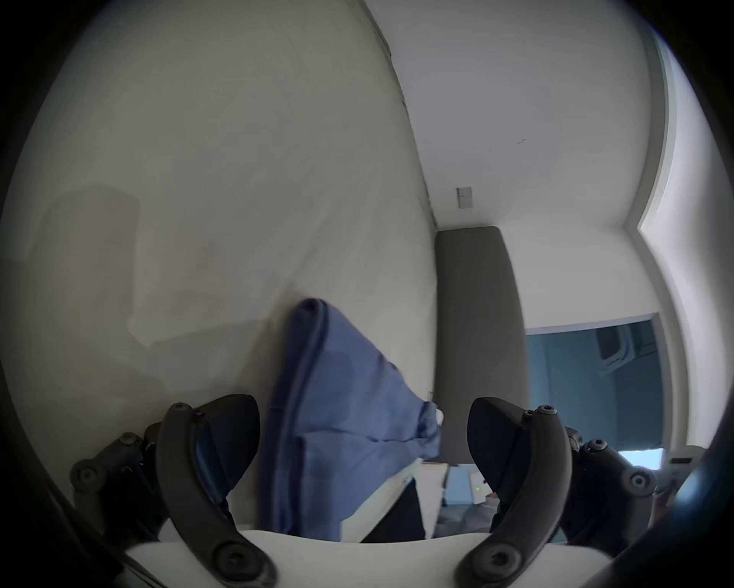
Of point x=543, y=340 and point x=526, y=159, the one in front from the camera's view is point x=526, y=159.
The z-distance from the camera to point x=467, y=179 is 46.5 inches.
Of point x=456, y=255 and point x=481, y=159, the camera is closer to point x=481, y=159.
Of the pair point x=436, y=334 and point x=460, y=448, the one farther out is point x=436, y=334.
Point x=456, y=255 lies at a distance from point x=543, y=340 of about 194.6 inches.
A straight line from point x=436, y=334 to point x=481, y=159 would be 42.6 inches long.
